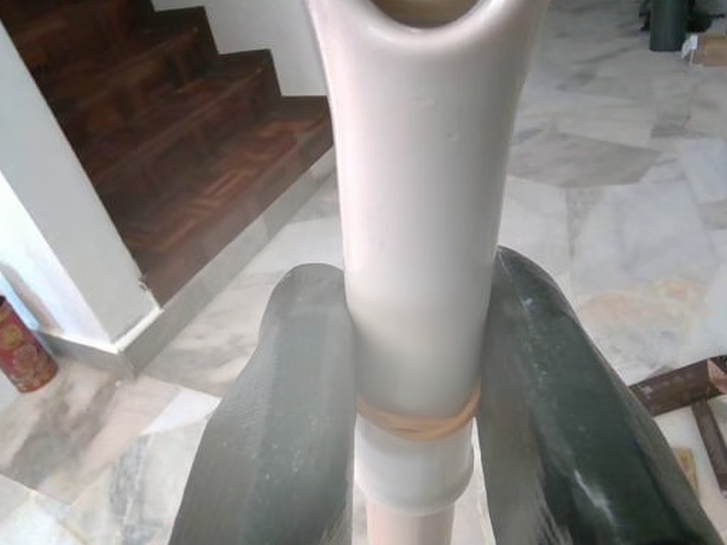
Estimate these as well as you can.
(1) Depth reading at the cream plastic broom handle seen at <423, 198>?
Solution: Around 65 mm
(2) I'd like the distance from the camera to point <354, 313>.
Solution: Around 79 mm
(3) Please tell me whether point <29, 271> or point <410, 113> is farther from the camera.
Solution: Point <29, 271>
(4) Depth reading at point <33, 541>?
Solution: Around 1080 mm
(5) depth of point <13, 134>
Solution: Around 1064 mm
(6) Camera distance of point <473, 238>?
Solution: Around 69 mm
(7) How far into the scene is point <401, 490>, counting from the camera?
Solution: Around 98 mm
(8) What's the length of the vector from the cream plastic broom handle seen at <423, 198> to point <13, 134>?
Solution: Around 1223 mm
